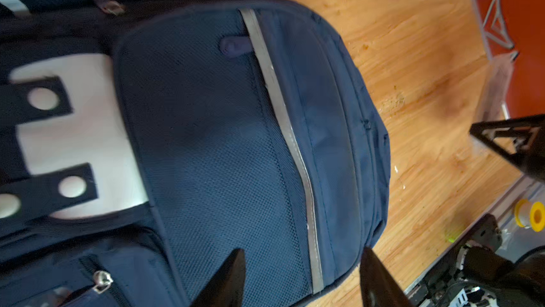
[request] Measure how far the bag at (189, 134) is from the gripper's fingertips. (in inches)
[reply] around 4.6 in
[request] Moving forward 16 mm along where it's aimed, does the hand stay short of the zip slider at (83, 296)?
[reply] yep
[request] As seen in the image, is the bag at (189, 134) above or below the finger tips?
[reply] above
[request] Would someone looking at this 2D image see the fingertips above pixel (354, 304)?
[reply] yep
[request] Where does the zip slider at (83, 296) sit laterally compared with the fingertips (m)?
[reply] 0.163 m to the left
